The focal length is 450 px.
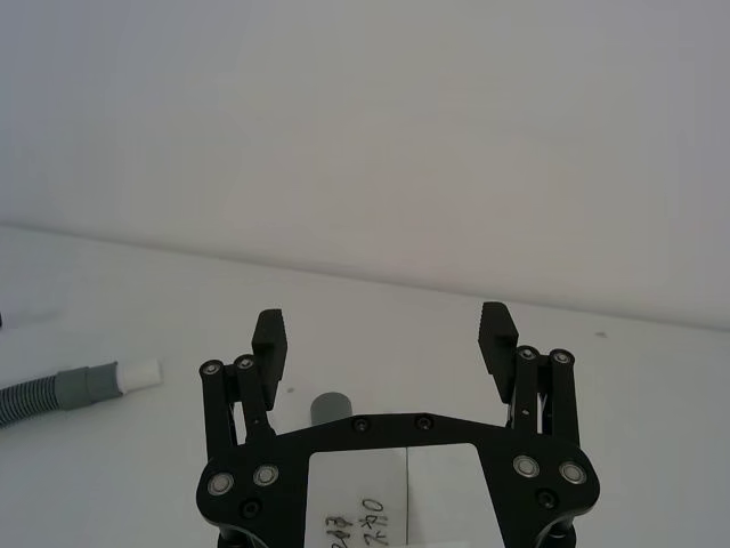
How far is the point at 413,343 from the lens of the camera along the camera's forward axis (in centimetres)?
40.3

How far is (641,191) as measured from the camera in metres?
0.376

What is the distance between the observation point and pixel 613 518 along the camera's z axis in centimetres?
27.0

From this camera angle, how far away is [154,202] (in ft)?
1.610

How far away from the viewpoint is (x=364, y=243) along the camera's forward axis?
1.524ft

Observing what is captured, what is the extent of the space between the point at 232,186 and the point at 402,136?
7.32 inches

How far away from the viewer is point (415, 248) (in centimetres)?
45.1

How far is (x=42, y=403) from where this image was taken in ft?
1.015

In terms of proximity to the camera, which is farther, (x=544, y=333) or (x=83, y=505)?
(x=544, y=333)

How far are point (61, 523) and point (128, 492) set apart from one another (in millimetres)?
35

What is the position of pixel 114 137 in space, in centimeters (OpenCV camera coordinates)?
(-25.9, -14.0, 45.5)

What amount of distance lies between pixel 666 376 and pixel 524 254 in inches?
6.17

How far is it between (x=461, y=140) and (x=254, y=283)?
0.829ft

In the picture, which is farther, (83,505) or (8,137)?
(8,137)

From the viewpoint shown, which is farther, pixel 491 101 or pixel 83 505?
pixel 491 101

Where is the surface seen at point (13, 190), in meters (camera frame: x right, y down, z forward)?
(-0.409, -0.097, 0.512)

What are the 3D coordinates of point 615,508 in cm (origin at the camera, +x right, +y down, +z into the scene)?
(15.4, 14.5, 27.5)

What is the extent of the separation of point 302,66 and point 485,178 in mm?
187

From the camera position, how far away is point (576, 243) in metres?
0.414

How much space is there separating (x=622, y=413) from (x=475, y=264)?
18.0 cm

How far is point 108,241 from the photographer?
20.84 inches
